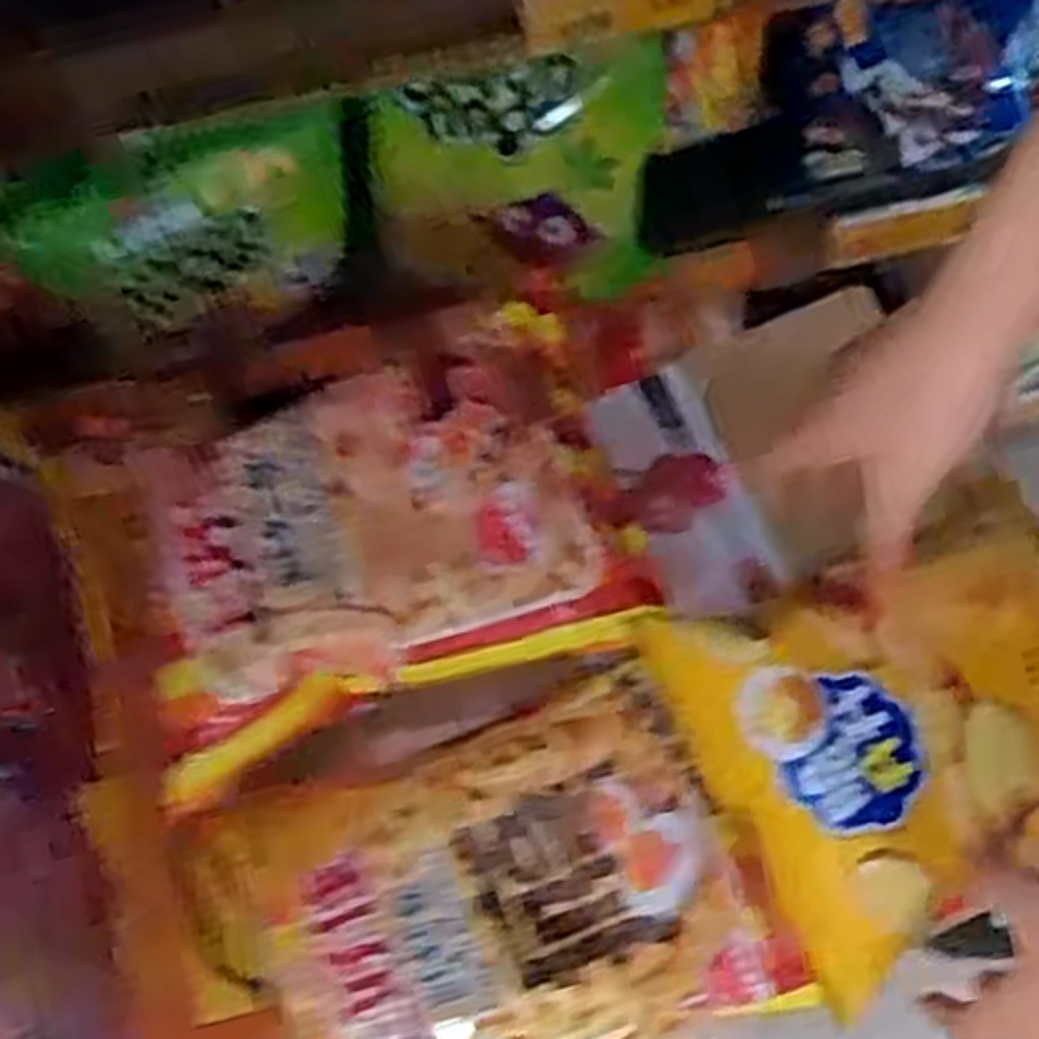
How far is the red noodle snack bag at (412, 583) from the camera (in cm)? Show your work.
Edge pixels: (160, 551), (671, 344)
Actual size ~ 23.5 cm
Apparent size = sqrt((671 - 160)**2 + (551 - 344)**2) = 551 px
Focal length ~ 1380 px
Distance = focal length * actual size / apparent size = 1380 * 23.5 / 551 = 58.9 cm
